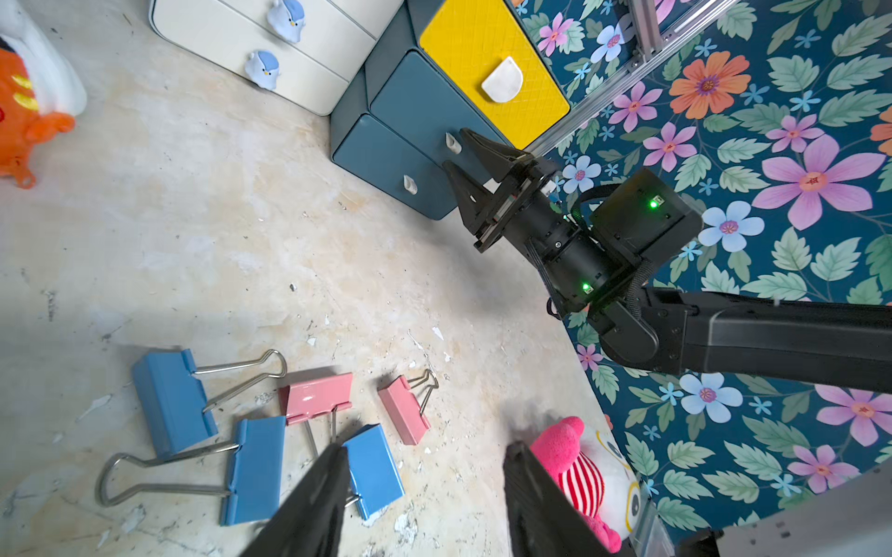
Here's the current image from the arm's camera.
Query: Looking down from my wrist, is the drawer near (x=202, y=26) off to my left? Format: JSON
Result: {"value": true}
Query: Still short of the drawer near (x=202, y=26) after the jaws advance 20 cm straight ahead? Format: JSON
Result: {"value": true}
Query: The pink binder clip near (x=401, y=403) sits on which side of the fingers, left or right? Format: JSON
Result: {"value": "left"}
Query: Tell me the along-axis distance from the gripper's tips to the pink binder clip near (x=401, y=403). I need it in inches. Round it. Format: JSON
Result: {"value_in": 5}
